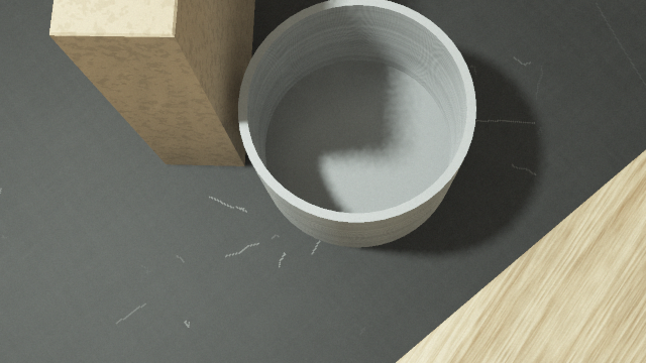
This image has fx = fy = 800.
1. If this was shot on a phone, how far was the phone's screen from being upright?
76 deg.
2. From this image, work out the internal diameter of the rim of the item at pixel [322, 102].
9.4 centimetres.
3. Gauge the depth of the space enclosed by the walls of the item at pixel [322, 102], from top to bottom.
6.1 centimetres.
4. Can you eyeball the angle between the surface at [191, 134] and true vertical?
0 deg.
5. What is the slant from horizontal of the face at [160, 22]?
0 deg.
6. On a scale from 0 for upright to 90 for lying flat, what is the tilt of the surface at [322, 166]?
90 deg.
